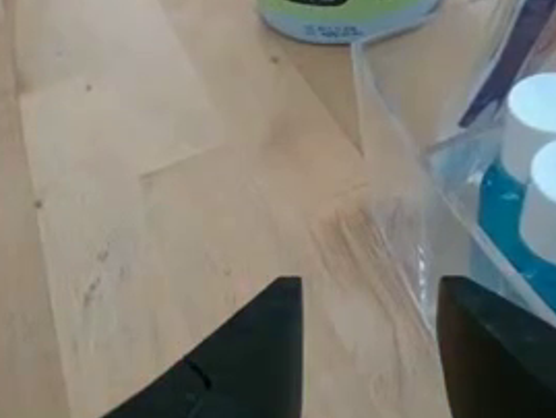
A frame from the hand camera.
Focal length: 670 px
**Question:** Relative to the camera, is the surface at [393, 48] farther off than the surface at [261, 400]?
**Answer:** yes

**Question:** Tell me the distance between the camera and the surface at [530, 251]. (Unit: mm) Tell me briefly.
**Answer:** Depth: 151 millimeters.

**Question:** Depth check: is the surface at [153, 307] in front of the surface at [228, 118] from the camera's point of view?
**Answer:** yes

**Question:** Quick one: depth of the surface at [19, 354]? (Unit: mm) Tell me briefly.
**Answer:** 251 millimeters, roughly.

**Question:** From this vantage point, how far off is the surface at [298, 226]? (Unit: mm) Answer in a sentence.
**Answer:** The surface at [298, 226] sits about 270 millimeters away.

